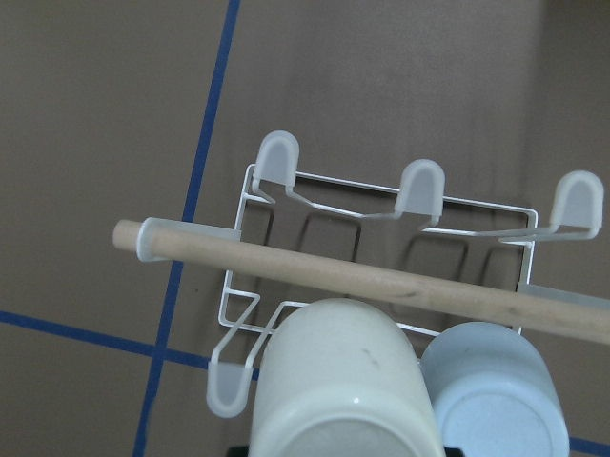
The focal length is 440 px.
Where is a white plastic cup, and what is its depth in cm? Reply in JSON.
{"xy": [341, 392], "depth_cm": 13.0}
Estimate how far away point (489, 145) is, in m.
0.352
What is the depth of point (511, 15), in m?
0.356
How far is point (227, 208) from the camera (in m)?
0.369
